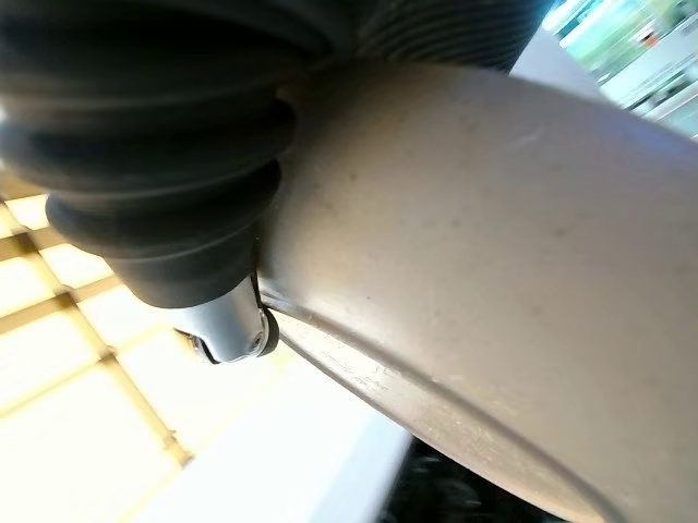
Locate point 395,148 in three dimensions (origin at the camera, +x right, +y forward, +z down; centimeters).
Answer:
(1.1, 6.1, -2.3)

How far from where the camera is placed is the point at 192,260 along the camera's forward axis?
7.1cm

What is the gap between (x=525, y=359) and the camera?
63 millimetres

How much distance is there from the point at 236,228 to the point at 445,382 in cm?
5.5

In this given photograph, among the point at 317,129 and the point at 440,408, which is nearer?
the point at 317,129

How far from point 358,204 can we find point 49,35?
4.8 centimetres

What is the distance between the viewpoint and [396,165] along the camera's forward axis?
0.202 feet

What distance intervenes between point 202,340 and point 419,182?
7.5 centimetres

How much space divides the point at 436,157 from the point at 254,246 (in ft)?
0.15

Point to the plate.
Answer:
(491, 251)

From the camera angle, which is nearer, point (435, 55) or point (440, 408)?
point (435, 55)

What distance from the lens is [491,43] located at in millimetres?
65

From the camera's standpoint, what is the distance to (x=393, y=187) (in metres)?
0.06

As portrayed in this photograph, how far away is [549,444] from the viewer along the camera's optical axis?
0.233ft

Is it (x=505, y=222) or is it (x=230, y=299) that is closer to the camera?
(x=505, y=222)

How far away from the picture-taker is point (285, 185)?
7.2 centimetres

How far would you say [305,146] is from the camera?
6.8 cm

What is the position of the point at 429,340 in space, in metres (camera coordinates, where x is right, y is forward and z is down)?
(0.020, 0.073, 0.013)
